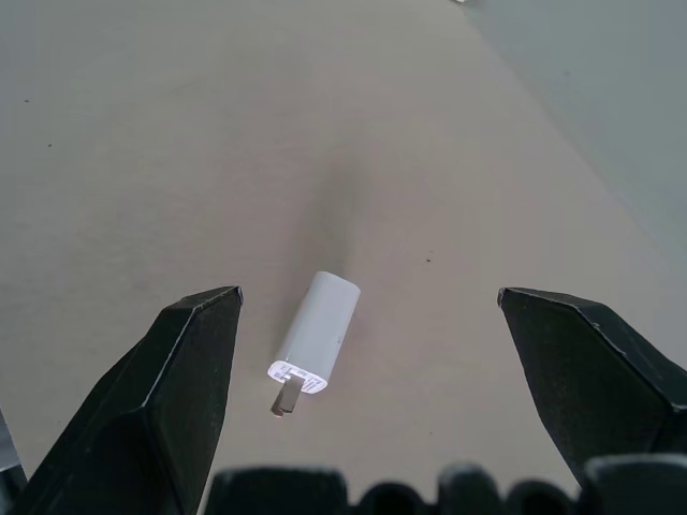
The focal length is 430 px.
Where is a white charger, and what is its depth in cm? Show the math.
Position in the image: (306, 356)
Opposite edges: (286, 335), (335, 359)
Size in pixels = √((335 - 286)² + (359 - 335)²) = 55 px
Real size ≈ 2.3 cm
Distance = focal length × real size / size in pixels = 430 × 2.3 / 55 = 18.0 cm
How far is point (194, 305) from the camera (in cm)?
7.9
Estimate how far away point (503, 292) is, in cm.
10.3
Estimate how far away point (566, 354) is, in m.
0.077
